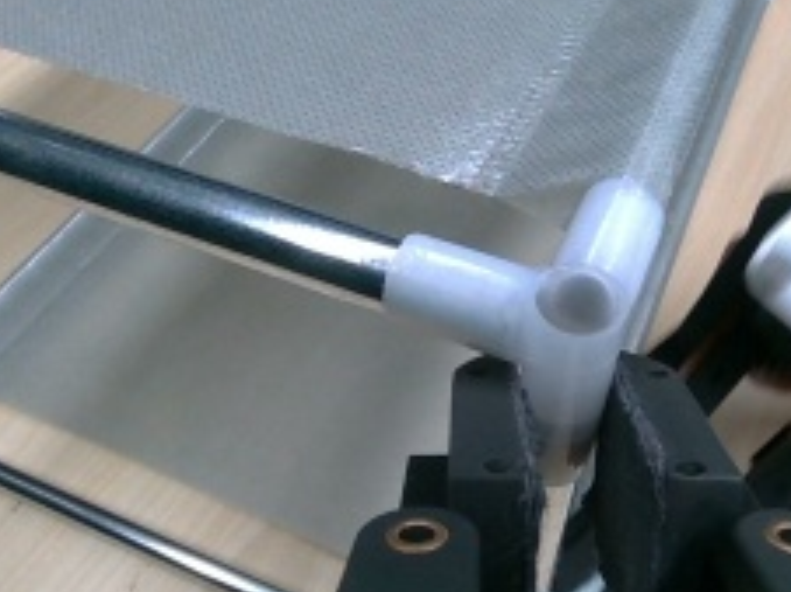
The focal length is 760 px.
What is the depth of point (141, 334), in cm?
33.0
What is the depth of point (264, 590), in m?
0.270
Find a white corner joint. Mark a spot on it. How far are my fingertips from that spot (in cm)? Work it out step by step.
Where the fingertips would meet: pixel (558, 415), depth ~ 11.4 cm
White corner joint: pixel (537, 317), depth ~ 9.4 cm
Forward = object depth - fingertip depth = 9.4 - 11.4 = -2.0 cm
Right of the fingertips ~ -0.4 cm
Down from the fingertips ~ -1.3 cm
Distance = sqrt(forward**2 + right**2 + down**2) = sqrt((-2.0)**2 + (-0.4)**2 + (-1.3)**2) = 2.4 cm
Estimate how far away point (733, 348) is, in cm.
19.1
